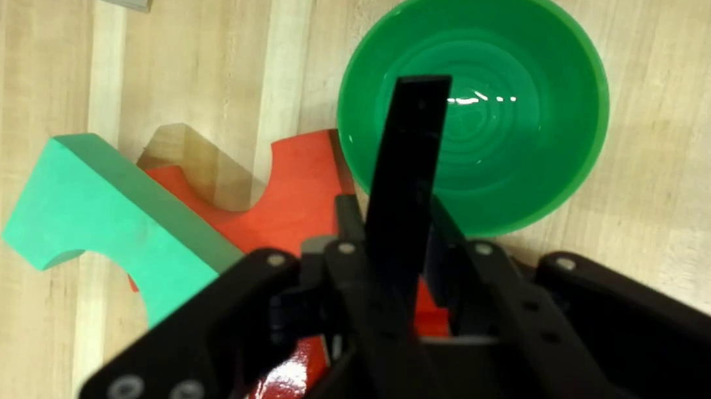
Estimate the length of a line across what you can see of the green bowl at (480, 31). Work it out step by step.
Physical size ≈ 12.0 cm
Edges: (355, 50), (597, 155)
Apparent size = √((597 − 355)² + (155 − 50)²) = 264 px
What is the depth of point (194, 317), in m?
0.096
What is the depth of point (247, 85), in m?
0.313
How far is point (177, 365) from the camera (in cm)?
8.4
